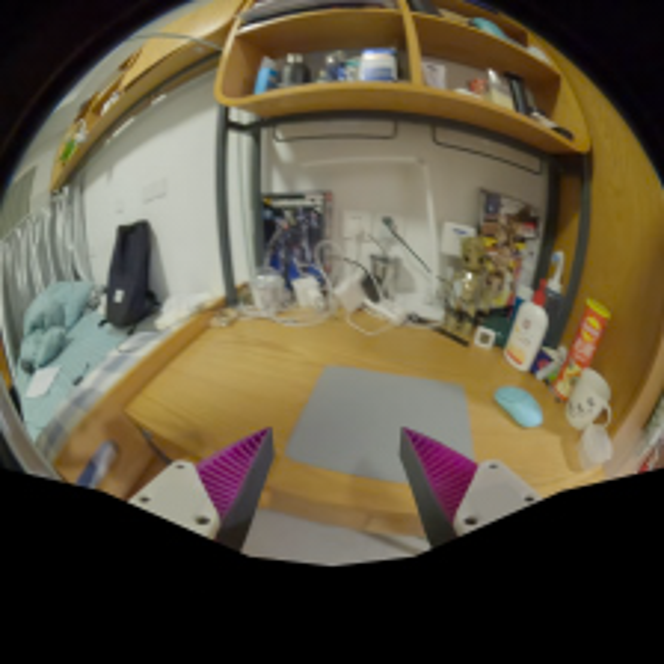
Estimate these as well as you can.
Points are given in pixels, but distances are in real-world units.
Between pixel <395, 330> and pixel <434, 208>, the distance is 359 mm.
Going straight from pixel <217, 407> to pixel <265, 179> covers 658 mm.
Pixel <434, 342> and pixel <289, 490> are 440 mm apart.
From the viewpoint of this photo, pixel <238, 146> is 612 mm away.
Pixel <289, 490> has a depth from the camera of 278 mm.
